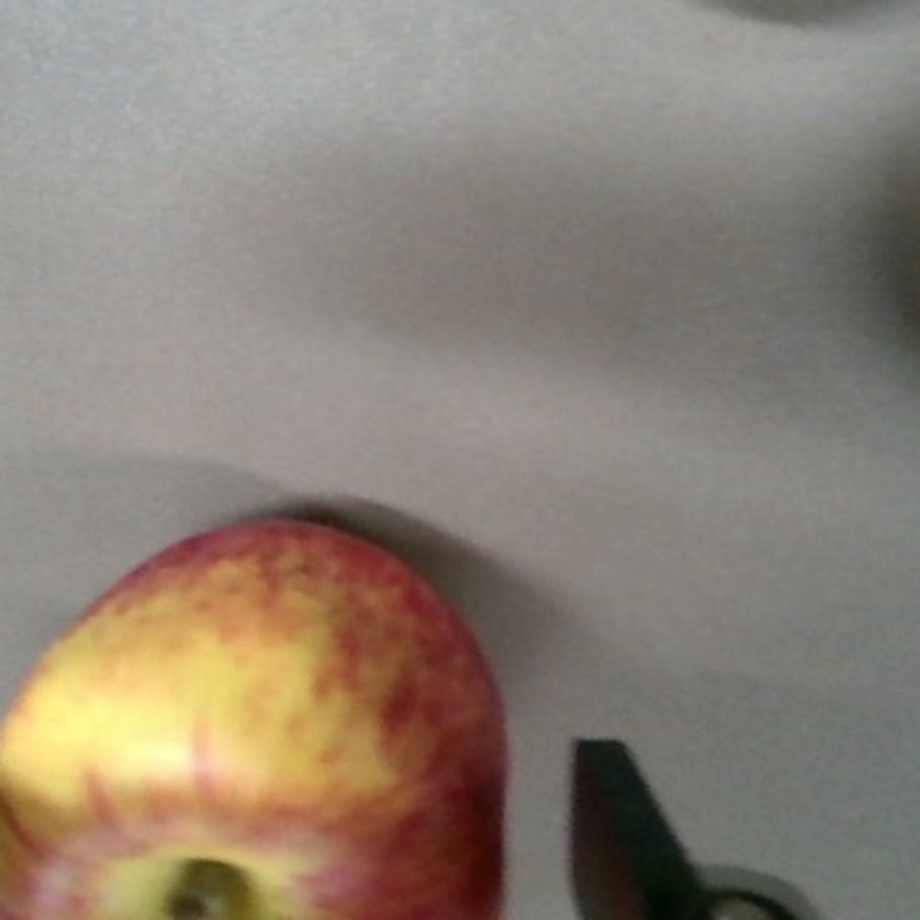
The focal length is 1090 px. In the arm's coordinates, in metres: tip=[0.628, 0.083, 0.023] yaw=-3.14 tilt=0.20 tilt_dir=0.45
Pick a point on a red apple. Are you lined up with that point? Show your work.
Red apple: pixel (248, 775)
Going straight down, the gripper lands at: (264, 804)
Gap right in the image: about 0.007 m
Gap up in the image: about 0.025 m
Image right, in the arm's axes = (cos(yaw), sin(yaw)) = (cos(-3.14), sin(-3.14)) = (-1.000, -0.002)
Image up, in the arm's axes = (-sin(yaw), cos(yaw)) = (0.002, -1.000)
Move = gap right * image right + gap up * image up = 0.007 * (-1.000, -0.002) + 0.025 * (0.002, -1.000) = (-0.007, -0.025) m
Goal = tip + move = (0.628, 0.083) + (-0.007, -0.025) = (0.621, 0.058) m
Distance to move = sqrt((-0.007)^2 + (-0.025)^2) = 0.026 m
Lined up (within 0.02 m)? 0.026 >= 0.02, so no
